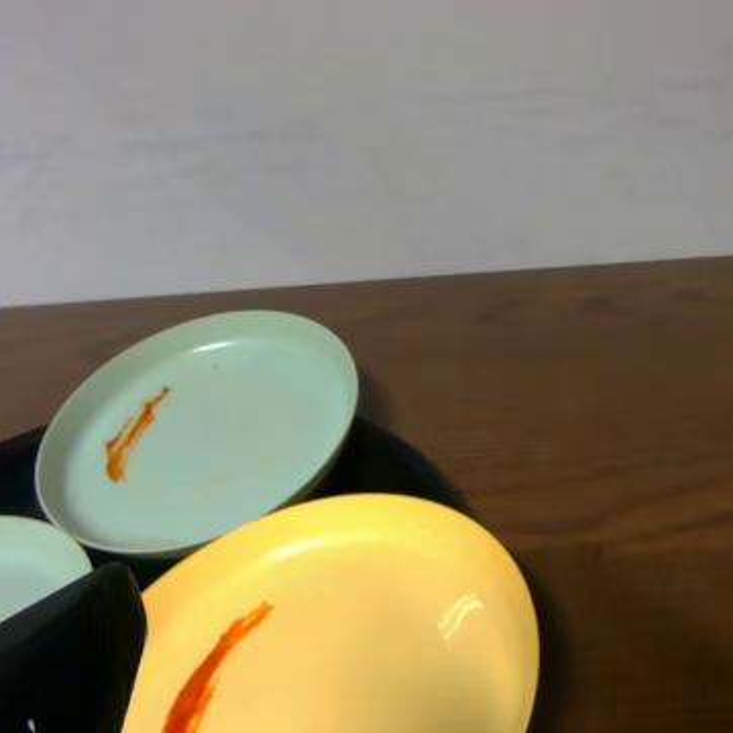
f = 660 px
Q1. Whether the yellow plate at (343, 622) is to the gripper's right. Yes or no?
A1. No

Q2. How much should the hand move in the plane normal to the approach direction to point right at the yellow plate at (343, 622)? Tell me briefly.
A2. You'd move 0.044 meters to the left and 0.139 meters down.

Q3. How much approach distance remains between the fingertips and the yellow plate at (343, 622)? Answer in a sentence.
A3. The remaining forward travel before the fingers are even with the yellow plate at (343, 622) is 0.132 meters.

